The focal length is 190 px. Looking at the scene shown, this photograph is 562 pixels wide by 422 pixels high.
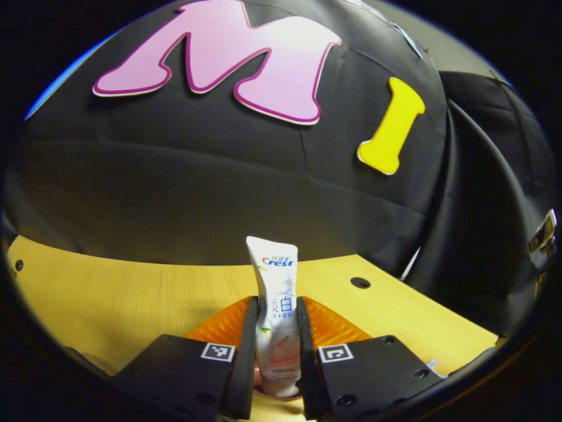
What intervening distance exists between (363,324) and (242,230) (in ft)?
0.96

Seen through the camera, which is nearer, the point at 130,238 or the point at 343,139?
the point at 130,238

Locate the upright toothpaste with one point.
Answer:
(276, 305)

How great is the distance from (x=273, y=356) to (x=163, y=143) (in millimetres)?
286

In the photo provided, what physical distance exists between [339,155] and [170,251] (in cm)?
37.5

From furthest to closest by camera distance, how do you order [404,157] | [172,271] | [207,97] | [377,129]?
1. [404,157]
2. [377,129]
3. [172,271]
4. [207,97]

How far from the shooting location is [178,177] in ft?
0.78

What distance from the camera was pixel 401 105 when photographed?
1.119 ft

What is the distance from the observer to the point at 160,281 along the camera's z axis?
0.26 metres

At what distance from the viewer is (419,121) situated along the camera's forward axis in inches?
15.59

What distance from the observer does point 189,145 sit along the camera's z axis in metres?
0.22

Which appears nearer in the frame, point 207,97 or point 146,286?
point 207,97

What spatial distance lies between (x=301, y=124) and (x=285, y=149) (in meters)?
0.06

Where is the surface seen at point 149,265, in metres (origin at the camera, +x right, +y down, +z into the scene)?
(-0.252, 0.117, 0.281)

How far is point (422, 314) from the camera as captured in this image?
26.7 cm

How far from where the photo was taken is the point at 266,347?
0.09 m

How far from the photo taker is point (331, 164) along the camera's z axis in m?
0.34

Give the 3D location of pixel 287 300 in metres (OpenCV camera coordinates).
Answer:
(0.004, 0.071, 0.118)
